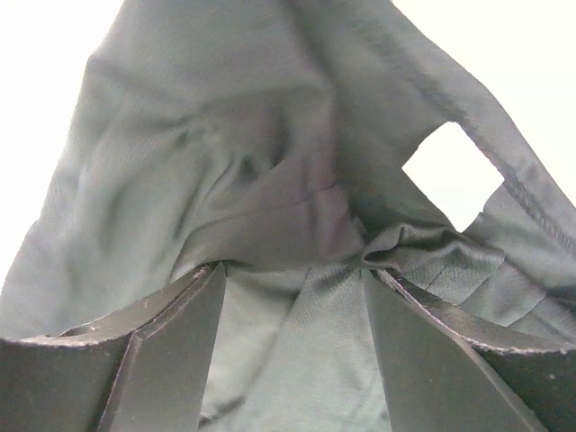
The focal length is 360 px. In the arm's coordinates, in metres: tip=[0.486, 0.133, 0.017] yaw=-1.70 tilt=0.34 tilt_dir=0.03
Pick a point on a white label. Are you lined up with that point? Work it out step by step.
White label: at (448, 168)
Where the gripper would land: (291, 264)
Gap right in the image ≈ 0.054 m
Gap up in the image ≈ 0.045 m
Image right, in the arm's axes = (cos(yaw), sin(yaw)) = (cos(-1.70), sin(-1.70)) = (-0.129, -0.992)
Image up, in the arm's axes = (-sin(yaw), cos(yaw)) = (0.992, -0.129)
Move = gap right · image right + gap up · image up = 0.054 · (-0.129, -0.992) + 0.045 · (0.992, -0.129) = (0.038, -0.059) m
Target = tip + move = (0.486, 0.133) + (0.038, -0.059) = (0.524, 0.074) m
Length of the move = √(0.038² + (-0.059)²) = 0.070 m
Lined up (within 0.02 m)? 0.070 ≥ 0.02, so no
